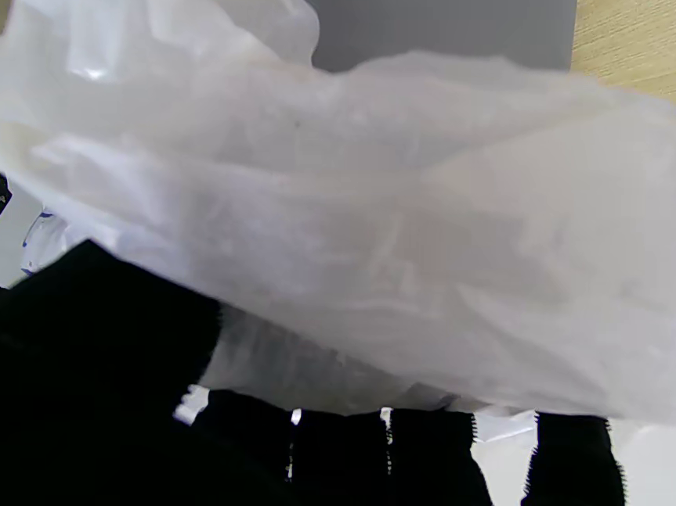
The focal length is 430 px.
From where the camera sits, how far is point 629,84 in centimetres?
36.5

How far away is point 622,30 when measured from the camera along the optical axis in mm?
315

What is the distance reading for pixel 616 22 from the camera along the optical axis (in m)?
0.309

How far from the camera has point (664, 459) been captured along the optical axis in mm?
310

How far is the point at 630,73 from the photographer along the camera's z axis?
0.353 metres

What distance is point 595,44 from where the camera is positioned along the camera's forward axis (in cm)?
33.2

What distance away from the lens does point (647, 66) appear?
34.3 centimetres

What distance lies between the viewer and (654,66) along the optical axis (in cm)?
34.1

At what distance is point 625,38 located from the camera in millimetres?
322
